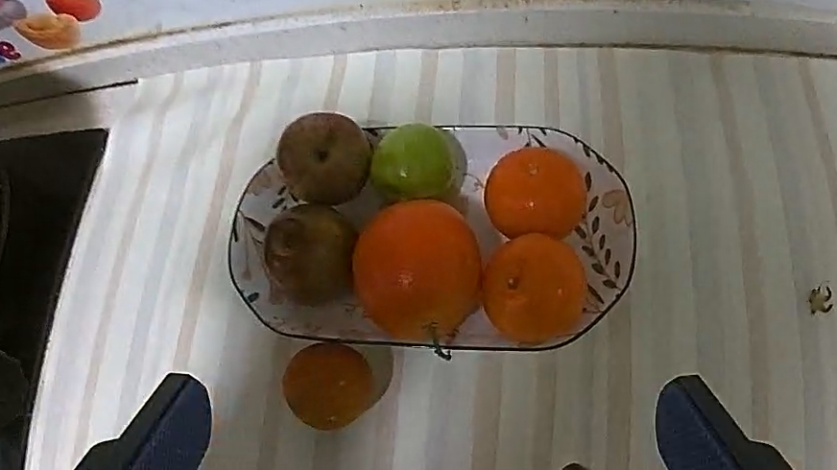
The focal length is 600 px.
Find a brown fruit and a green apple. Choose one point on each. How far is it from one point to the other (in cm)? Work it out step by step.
Brown fruit: at (325, 152), depth ≈ 38.0 cm
Green apple: at (411, 165), depth ≈ 37.8 cm
Gap across the image ≈ 5.6 cm
Depth gap = 38.0 − 37.8 = 0.2 cm
Total distance = √(gap across the image² + depth gap²) = √(5.6² + 0.2²) = 5.6 cm
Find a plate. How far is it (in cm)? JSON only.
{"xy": [603, 243], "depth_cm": 37.9}
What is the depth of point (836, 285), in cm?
35.0
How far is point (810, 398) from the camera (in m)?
0.322
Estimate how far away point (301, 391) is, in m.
0.335
